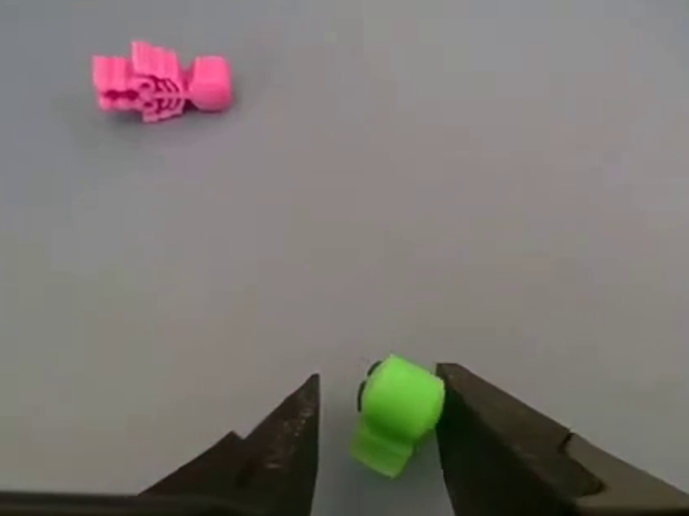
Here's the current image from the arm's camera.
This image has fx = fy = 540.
Tell me how wide the upright green trinket @ (397, 413) is.
0.5in
Estimate how far from the lens the upright green trinket @ (397, 413) is.
A) 0.8in
B) 6.9in
C) 3.4in
D) 1.7in
C
